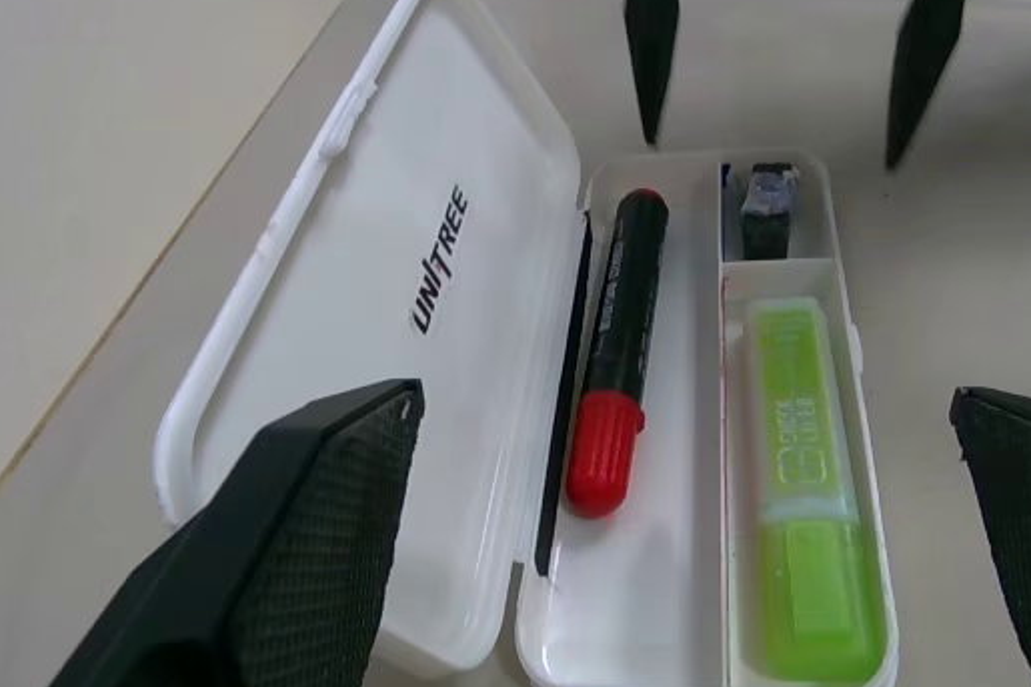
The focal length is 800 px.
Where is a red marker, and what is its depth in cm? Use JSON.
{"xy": [615, 345], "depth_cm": 22.8}
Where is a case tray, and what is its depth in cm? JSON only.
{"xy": [703, 677], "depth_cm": 17.6}
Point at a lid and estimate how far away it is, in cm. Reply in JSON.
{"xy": [381, 295], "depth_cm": 17.6}
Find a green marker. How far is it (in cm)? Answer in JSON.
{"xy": [803, 463], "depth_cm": 20.7}
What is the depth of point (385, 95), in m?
0.194
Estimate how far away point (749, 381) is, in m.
0.228
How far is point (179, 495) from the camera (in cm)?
11.8
